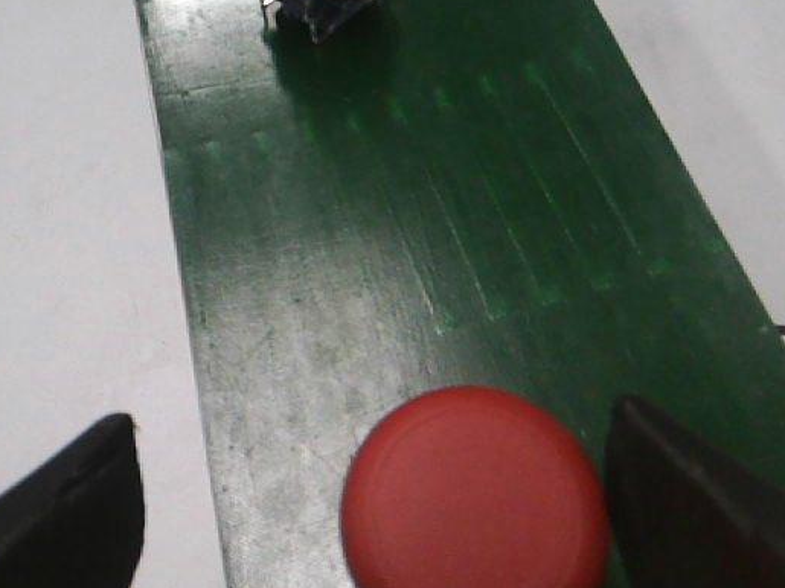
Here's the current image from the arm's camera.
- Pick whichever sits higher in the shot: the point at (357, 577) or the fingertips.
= The fingertips
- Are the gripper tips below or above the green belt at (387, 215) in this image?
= Below
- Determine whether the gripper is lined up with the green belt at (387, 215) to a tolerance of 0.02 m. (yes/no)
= Yes
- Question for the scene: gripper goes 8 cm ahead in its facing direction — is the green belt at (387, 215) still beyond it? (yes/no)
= Yes
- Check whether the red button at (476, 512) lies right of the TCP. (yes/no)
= Yes
